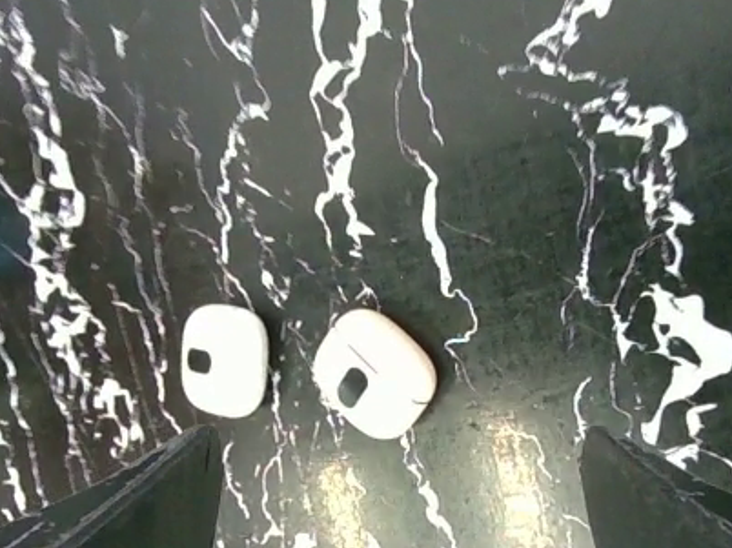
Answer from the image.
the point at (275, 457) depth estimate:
35 cm
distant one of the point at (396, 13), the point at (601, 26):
The point at (396, 13)
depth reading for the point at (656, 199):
26 cm
